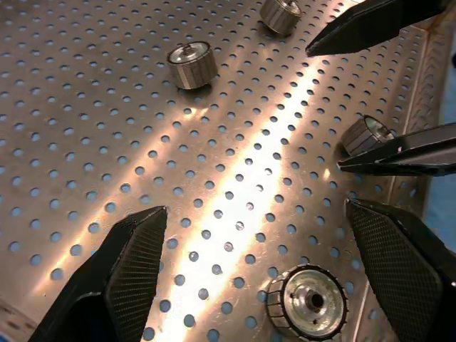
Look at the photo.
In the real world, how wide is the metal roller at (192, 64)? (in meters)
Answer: Best guess: 0.04 meters.
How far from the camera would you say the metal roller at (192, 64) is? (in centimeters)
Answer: Its depth is about 25 centimeters.
